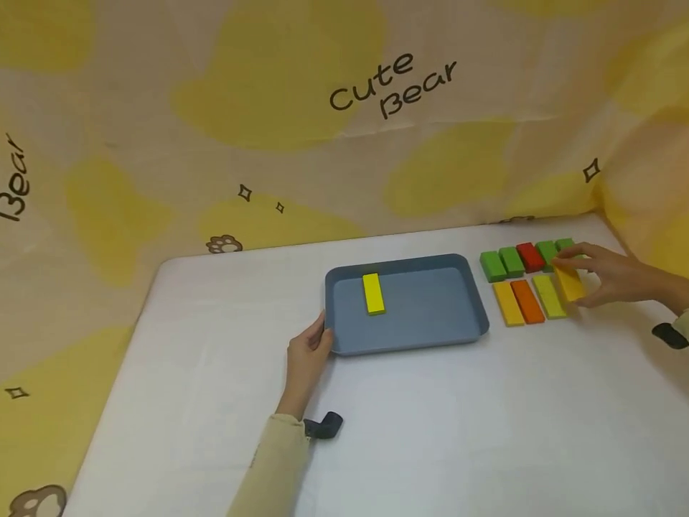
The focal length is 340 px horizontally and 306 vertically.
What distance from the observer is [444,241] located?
0.694m

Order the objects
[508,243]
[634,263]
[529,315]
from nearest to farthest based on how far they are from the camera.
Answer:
[634,263] < [529,315] < [508,243]

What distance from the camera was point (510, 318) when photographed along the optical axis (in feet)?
1.867

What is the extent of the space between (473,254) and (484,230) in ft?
0.260

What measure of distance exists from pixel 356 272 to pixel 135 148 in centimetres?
42.5

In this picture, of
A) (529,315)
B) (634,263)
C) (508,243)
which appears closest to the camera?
(634,263)

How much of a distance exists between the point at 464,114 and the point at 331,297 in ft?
1.364

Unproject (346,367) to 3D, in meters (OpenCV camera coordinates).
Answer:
(0.004, 0.202, 0.568)

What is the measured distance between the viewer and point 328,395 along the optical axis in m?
0.544

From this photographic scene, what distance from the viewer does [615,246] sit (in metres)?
0.621

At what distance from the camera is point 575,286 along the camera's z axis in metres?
0.517

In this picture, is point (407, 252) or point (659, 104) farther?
point (407, 252)

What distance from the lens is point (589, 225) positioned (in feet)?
2.114

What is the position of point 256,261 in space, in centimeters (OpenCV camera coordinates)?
(-19.1, 0.7, 75.5)

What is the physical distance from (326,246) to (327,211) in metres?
0.116

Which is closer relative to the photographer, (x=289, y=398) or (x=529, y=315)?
(x=289, y=398)

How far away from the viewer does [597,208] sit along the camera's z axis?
24.78 inches

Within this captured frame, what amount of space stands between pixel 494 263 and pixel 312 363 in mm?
383

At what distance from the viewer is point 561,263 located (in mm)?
529

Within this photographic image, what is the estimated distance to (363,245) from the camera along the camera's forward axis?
0.749m

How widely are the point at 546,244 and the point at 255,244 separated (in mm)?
598

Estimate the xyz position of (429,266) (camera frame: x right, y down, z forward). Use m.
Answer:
(0.170, 0.018, 0.664)
